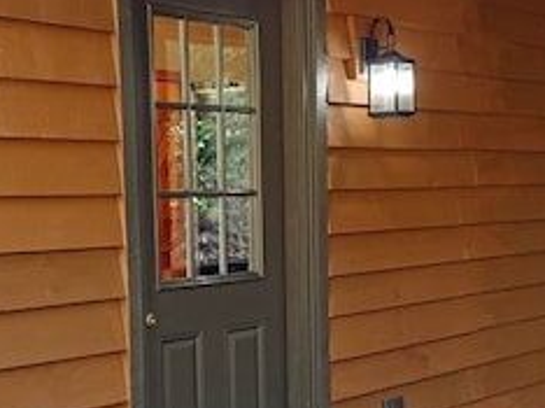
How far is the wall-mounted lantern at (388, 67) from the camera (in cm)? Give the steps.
Edge pixels: (384, 17), (391, 118)
Physical size ≈ 37.9 cm
Apparent size = √((391 − 384)² + (118 − 17)²) = 101 px
Focal length ≈ 1160 px
Depth = focal length × physical size ÷ apparent size = 1160 × 37.9 ÷ 101 = 435.3 cm
